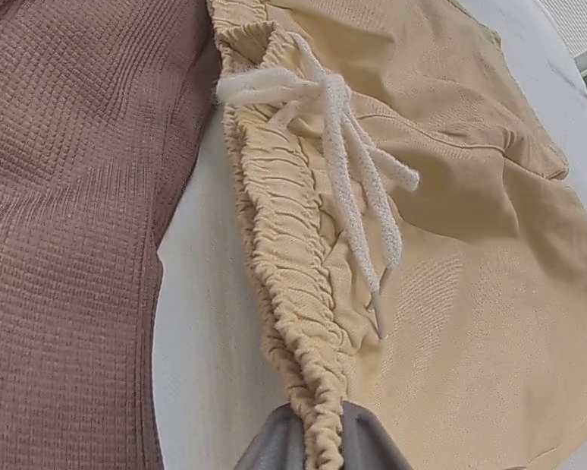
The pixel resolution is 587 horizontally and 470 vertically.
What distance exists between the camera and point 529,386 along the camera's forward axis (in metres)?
0.229

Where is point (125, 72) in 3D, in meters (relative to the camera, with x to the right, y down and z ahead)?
(-0.066, -0.062, 0.139)

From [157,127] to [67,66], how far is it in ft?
0.134

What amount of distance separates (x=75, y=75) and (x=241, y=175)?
0.070 metres

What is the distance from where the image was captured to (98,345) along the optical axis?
0.334ft

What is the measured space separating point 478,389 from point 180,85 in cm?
22.2

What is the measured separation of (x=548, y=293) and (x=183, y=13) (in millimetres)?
334

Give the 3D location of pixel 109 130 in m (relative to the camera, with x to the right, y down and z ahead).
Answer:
(-0.066, -0.037, 0.131)

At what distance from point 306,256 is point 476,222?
6.23 inches

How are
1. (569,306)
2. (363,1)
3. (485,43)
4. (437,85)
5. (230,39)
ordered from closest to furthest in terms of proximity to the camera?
(230,39) → (363,1) → (437,85) → (569,306) → (485,43)

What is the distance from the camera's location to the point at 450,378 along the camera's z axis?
19.3cm

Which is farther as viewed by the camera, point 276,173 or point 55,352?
point 276,173

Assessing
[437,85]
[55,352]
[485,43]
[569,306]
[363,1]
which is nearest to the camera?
[55,352]

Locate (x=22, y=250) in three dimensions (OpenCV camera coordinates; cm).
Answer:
(-7.4, 0.5, 9.6)

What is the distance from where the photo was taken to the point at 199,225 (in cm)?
15.6

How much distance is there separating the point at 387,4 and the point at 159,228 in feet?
0.755

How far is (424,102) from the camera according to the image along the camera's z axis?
222mm

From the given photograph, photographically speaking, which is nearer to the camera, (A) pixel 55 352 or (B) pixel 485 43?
(A) pixel 55 352

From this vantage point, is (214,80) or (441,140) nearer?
(214,80)

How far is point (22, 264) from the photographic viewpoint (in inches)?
3.72

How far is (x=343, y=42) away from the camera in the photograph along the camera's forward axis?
0.191m

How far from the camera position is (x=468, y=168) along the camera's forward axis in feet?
0.695

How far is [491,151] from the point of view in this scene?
0.774 feet
